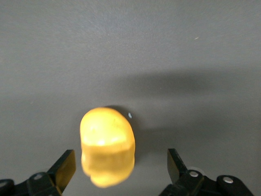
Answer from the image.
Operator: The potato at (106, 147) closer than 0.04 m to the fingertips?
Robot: yes
